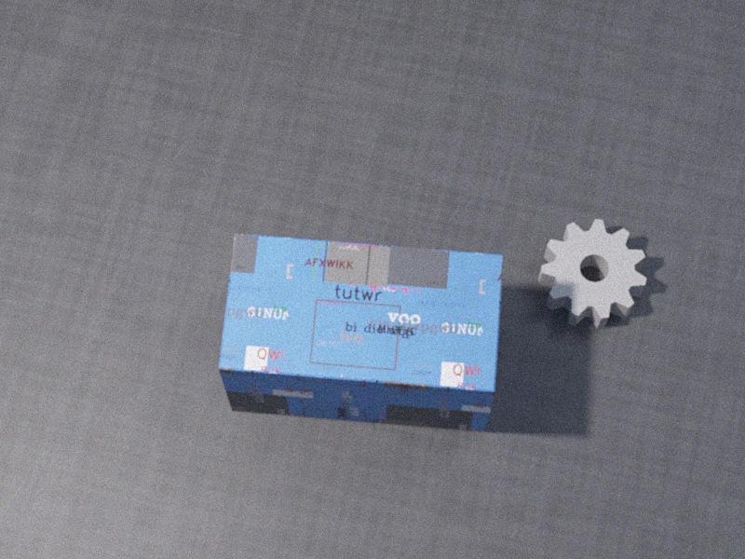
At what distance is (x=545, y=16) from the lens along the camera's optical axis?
3.164 ft

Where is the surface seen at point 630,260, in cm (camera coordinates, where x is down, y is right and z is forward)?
(-1.0, 13.2, 89.9)

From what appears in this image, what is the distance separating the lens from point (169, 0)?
3.178 ft

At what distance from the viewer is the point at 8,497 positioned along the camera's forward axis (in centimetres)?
88.0

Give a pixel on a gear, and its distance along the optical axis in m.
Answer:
(601,257), 0.902 m

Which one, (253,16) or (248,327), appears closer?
(248,327)

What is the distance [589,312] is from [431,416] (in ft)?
0.334

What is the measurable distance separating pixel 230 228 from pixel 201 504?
147 millimetres

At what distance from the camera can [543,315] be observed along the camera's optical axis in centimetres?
90.9

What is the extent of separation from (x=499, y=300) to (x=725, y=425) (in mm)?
148

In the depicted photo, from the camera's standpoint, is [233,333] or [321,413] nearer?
[233,333]

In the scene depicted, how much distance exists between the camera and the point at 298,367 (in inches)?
32.25

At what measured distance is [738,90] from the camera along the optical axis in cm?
94.9

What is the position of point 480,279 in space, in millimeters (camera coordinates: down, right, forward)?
(0, 51, 833)

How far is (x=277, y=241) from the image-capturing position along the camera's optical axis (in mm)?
839

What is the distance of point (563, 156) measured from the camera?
0.937 metres

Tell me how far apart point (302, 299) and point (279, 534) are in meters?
0.125

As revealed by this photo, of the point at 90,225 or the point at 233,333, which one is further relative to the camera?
the point at 90,225
